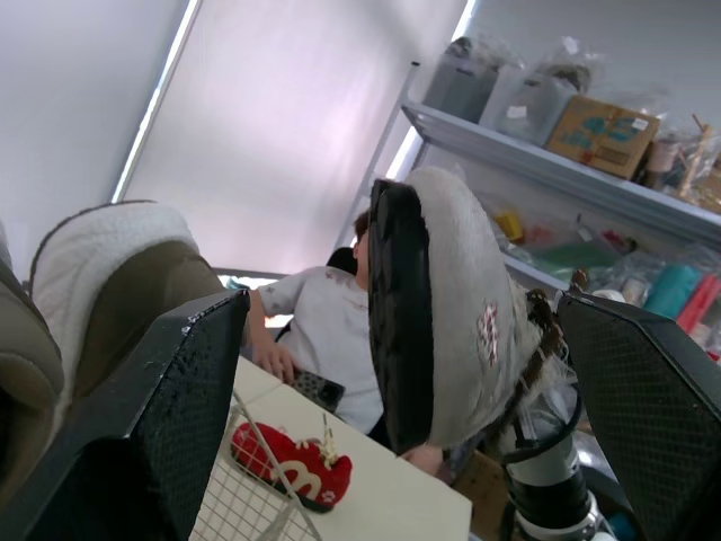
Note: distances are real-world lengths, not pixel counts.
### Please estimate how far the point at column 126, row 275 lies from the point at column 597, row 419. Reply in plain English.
roughly 0.216 m

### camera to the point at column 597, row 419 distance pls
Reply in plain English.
The point at column 597, row 419 sits about 0.088 m away.

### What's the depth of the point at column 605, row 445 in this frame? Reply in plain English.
About 0.085 m.

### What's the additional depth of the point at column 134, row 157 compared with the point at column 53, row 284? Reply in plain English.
About 0.799 m further away.

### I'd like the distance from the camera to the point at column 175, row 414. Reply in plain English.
Approximately 0.065 m.

